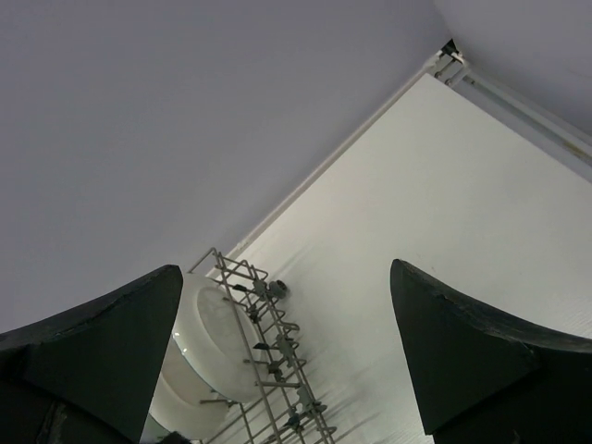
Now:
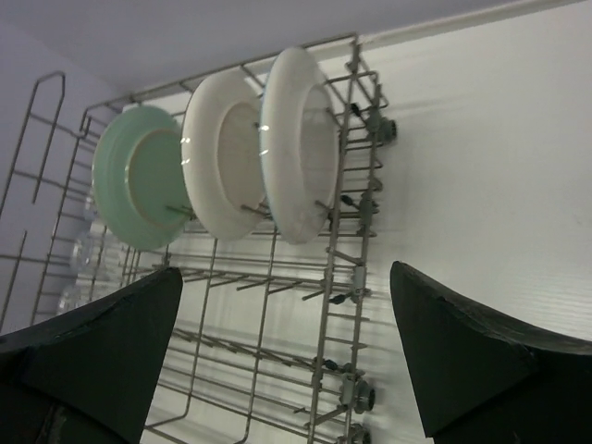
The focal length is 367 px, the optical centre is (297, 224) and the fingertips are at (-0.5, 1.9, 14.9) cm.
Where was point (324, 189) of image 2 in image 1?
[246, 350]
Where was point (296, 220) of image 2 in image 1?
[239, 386]
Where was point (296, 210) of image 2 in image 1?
[235, 379]
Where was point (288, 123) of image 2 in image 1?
[191, 320]
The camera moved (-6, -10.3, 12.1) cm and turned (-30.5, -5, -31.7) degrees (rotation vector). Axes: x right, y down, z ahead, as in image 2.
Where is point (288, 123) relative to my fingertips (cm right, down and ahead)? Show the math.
Same point in image 1: (191, 320)
Lens distortion: small
Corrected for the turn = (191, 320) rotated by (30.5, 5, 31.7) degrees = (240, 66)
Parallax in y = 66 - 123 = -57 px
Pixels from centre = 66 - 224 = -158 px
Depth = (focal length * move down - pixels from centre * move ahead) / parallax = (367 * (-10.3) - (-158) * 12.1) / (-57) = (-3780.1 - (-1911.8)) / (-57) = -1868.3 / (-57) = 32.8 cm
Right of the camera = (x - centre x) * depth / focal length = (288 - 297) * 32.8 / 367 = -0.8 cm
Down from the camera = (y - centre y) * depth / focal length = (123 - 224) * 32.8 / 367 = -9.0 cm
Offset = (right, down, depth) - fingertips = (-0.8, -9.0, 32.8) - (-0.5, 1.9, 14.9) = (-0.3, -10.9, 17.9) cm
Between the fingers? no
